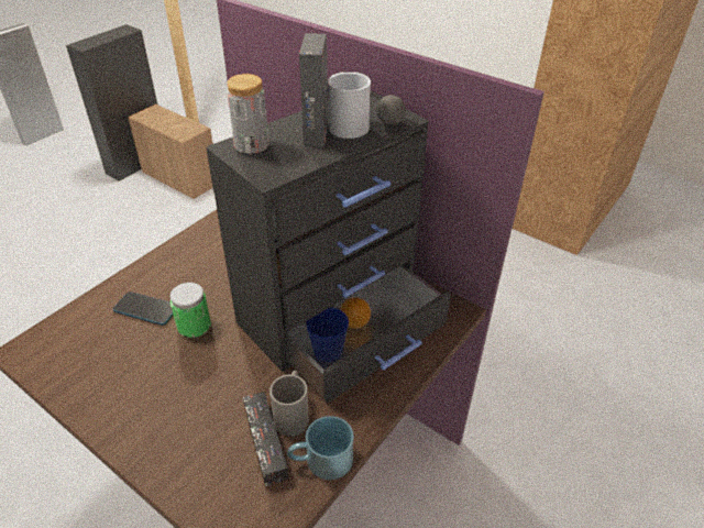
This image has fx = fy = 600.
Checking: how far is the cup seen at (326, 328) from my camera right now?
135 cm
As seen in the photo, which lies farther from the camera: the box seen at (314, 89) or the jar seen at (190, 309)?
the jar
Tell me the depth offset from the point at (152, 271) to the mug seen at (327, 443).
-38 cm
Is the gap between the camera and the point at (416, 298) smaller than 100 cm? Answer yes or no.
no
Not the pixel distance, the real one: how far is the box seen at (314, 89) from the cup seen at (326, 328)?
54 cm
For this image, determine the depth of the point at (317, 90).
105 cm
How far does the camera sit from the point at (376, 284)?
150 cm
